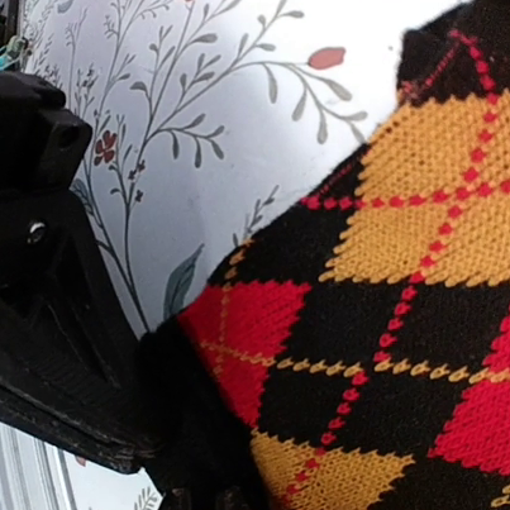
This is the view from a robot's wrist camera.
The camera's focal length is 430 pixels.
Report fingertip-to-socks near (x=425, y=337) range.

6.3 centimeters

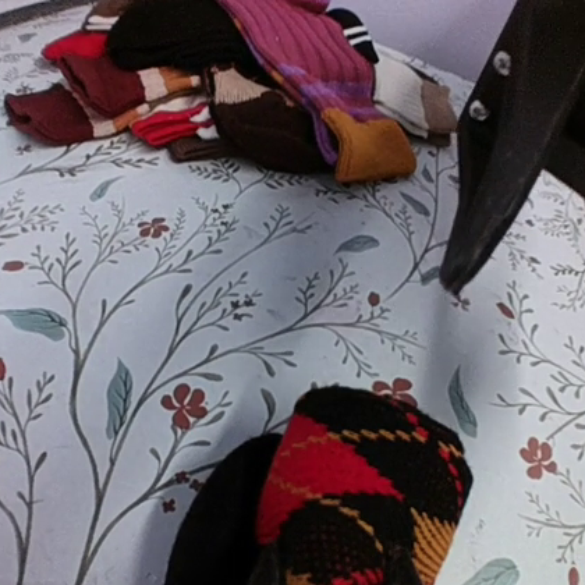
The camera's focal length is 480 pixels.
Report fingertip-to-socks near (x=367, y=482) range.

2.1 centimeters

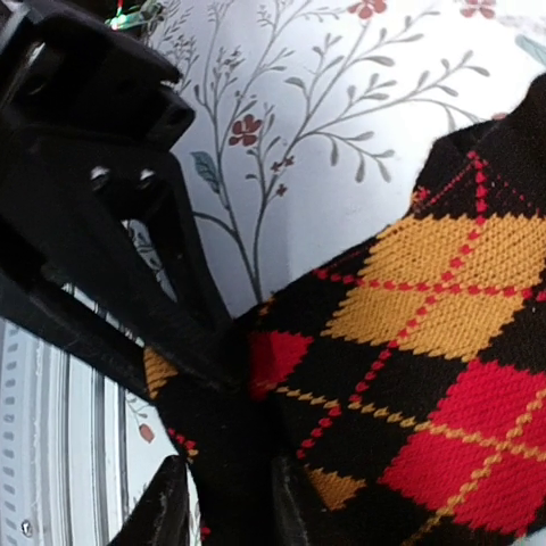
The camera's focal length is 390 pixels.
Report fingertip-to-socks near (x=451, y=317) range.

6.6 centimeters

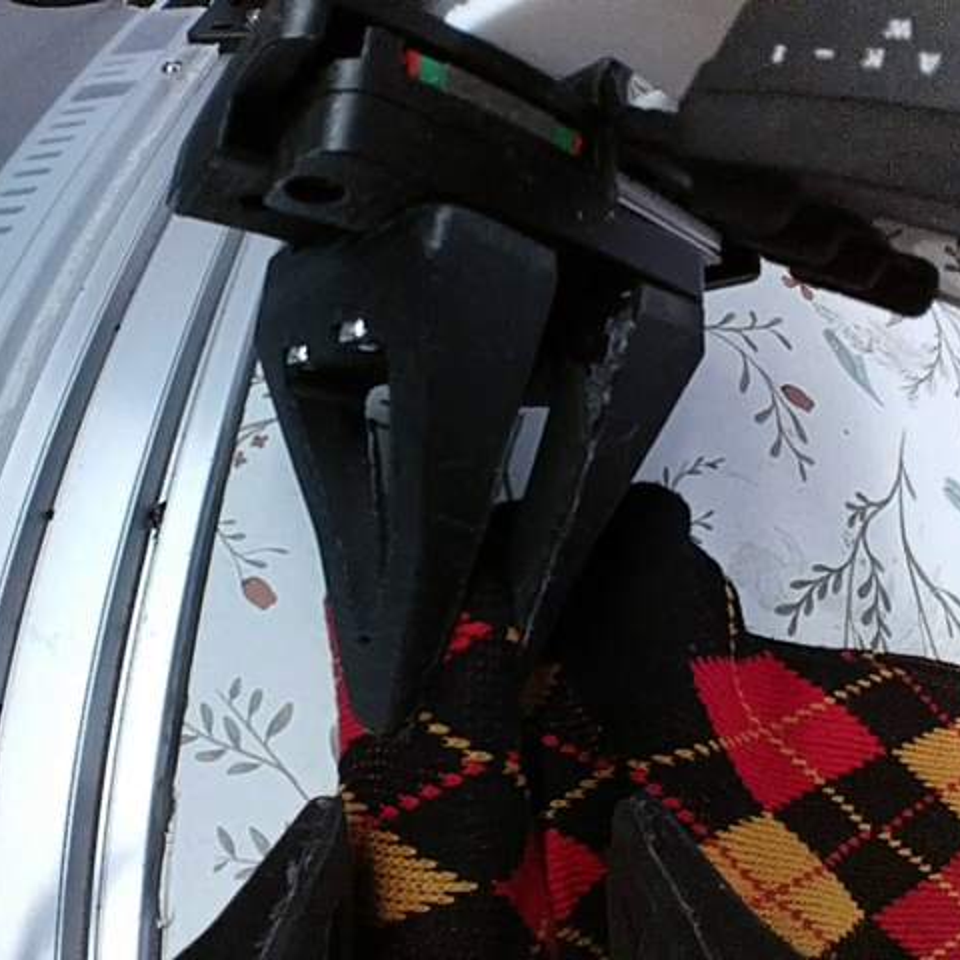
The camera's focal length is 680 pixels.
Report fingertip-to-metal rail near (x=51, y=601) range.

10.7 centimeters

